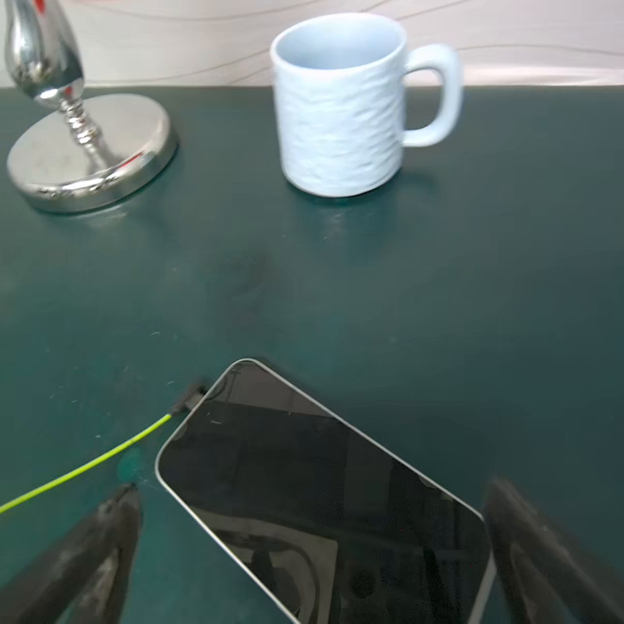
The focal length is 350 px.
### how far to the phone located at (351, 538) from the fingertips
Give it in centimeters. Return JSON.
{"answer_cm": 8.0}

